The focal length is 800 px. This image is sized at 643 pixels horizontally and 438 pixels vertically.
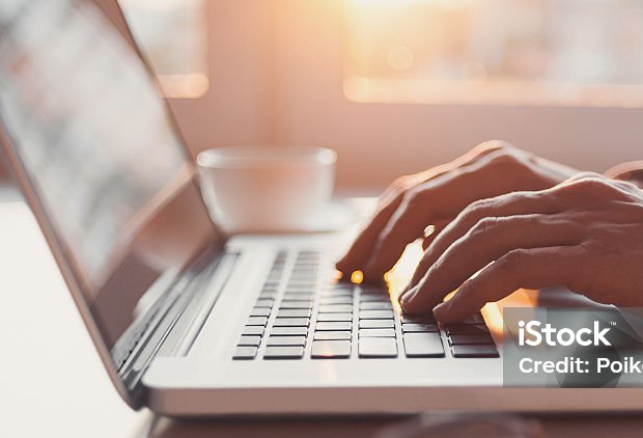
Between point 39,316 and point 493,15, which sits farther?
point 493,15

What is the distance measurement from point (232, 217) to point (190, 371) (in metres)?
0.47

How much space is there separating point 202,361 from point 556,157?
877 millimetres

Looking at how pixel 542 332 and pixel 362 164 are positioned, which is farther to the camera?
pixel 362 164

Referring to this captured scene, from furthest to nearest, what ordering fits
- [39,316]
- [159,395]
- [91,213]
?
[39,316], [91,213], [159,395]

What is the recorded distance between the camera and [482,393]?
1.19 ft

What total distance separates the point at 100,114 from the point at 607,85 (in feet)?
3.06

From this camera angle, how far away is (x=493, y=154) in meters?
0.67

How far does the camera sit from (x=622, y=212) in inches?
18.9

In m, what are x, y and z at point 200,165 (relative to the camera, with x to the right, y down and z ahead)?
(-0.13, -0.06, 0.89)

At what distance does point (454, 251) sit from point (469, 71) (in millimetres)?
942

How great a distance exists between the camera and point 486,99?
1.18 meters

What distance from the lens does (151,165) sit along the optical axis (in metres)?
0.68

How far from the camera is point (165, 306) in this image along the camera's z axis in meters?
0.52

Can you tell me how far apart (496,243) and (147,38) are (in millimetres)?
957

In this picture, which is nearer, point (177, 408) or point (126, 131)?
point (177, 408)

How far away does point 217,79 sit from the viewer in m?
1.21

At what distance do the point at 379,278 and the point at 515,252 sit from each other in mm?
168

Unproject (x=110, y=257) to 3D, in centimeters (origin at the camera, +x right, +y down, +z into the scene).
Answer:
(-12, 2, 46)

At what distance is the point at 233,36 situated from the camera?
1.20 metres

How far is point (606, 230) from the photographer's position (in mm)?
464

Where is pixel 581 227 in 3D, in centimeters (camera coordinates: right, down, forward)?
(16, 1, 47)

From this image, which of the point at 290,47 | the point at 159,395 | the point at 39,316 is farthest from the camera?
the point at 290,47
